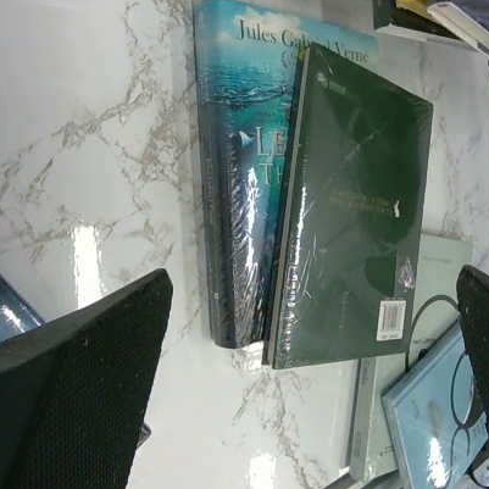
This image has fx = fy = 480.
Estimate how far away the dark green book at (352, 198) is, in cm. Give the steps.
Physical span ≈ 21.3 cm
Edges: (335, 360), (366, 69)
Span in pixels = √((366 − 335)² + (360 − 69)²) = 293 px
Depth = focal length × physical span ÷ span in pixels = 480 × 21.3 ÷ 293 = 34.9 cm
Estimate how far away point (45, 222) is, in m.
0.246
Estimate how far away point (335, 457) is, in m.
0.407
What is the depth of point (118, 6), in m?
0.267
